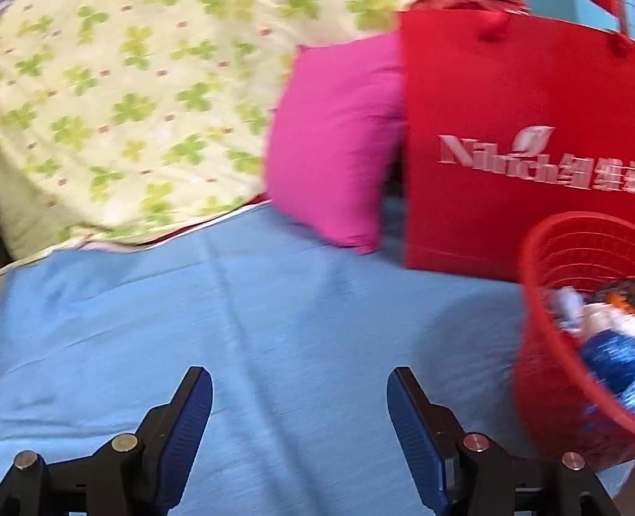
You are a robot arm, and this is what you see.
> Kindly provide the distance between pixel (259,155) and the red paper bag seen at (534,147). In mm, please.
About 772 mm.
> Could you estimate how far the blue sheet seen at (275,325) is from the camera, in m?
Approximately 0.415 m.
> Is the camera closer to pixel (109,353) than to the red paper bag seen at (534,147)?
Nope
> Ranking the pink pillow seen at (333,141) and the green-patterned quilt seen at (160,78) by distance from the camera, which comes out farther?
My answer is the green-patterned quilt.
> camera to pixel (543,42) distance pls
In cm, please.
Roughly 22.2 cm from the viewpoint.
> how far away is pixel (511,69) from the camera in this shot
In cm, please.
That's 25.6 cm.
